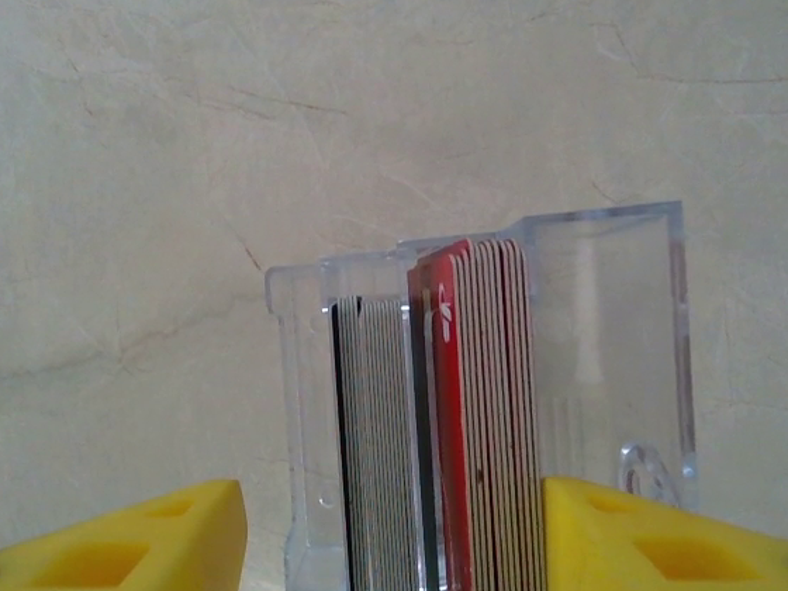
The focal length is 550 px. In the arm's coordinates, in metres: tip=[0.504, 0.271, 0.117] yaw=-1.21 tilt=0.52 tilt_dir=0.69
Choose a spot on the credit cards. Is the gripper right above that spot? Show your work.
Credit cards: at (484, 452)
Spot straight below the gripper: (400, 483)
Offset right in the image: about 0.017 m
Offset up in the image: about 0.010 m
Image right, in the arm's axes = (cos(yaw), sin(yaw)) = (cos(-1.21), sin(-1.21)) = (0.353, -0.936)
Image up, in the arm's axes = (-sin(yaw), cos(yaw)) = (0.936, 0.353)
Move = offset right * image right + offset up * image up = 0.017 * (0.353, -0.936) + 0.010 * (0.936, 0.353) = (0.015, -0.012) m
Goal = tip + move = (0.504, 0.271) + (0.015, -0.012) = (0.519, 0.259) m
Distance to move = sqrt(0.015^2 + (-0.012)^2) = 0.019 m
Lined up (within 0.02 m)? 0.019 < 0.02, so yes
